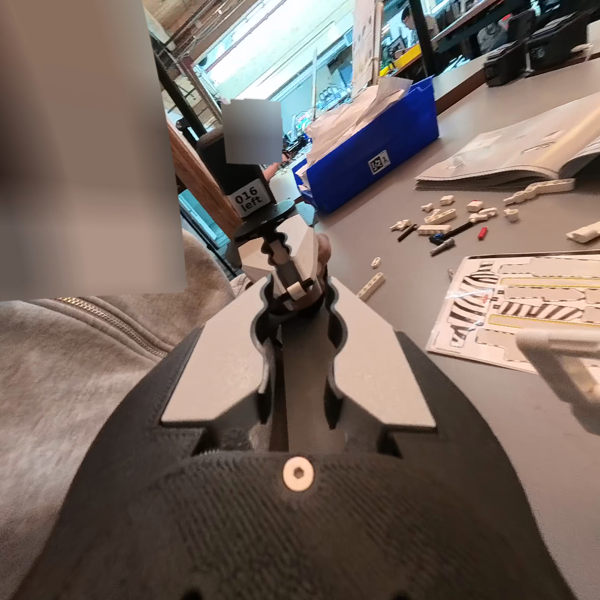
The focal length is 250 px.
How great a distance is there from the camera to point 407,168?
1.589 ft

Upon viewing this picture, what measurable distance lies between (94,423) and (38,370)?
0.046 meters

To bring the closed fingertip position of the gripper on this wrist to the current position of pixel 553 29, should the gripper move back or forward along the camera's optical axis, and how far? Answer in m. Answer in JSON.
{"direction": "forward", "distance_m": 0.264}

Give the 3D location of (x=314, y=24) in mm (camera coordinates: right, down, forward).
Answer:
(263, -4981, 4557)

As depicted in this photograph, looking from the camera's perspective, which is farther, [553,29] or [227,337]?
[553,29]

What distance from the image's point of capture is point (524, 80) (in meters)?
0.472

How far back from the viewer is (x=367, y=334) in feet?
0.298

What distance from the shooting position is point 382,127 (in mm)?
476

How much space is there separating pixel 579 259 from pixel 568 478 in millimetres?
143

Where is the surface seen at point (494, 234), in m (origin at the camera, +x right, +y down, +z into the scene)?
(0.181, -0.061, 0.234)

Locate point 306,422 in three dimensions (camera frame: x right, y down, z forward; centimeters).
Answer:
(0.5, 9.8, 20.2)

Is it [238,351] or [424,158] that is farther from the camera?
[424,158]

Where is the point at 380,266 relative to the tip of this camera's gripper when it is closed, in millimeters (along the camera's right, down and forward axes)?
(97, -26, 149)

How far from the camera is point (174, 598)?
0.036 metres

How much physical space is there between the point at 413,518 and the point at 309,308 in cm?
26.5

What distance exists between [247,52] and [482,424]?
6.783 m

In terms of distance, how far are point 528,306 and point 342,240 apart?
28.2 centimetres

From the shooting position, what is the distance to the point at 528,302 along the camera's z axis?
16.9 cm

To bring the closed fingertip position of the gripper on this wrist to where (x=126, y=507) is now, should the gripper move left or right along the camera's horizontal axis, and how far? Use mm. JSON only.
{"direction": "left", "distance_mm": 31}

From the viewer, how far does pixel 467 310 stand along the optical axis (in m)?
0.190

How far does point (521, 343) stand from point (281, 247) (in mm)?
200

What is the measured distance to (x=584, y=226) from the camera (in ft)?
0.619

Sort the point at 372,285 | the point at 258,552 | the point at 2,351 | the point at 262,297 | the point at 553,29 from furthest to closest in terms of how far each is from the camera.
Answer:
the point at 553,29 > the point at 372,285 > the point at 2,351 > the point at 262,297 > the point at 258,552

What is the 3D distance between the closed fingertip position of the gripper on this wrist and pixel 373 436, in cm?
10.4

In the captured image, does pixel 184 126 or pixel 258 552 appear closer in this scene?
pixel 258 552

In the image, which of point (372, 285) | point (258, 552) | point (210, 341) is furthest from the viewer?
point (372, 285)

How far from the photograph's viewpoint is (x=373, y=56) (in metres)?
0.919
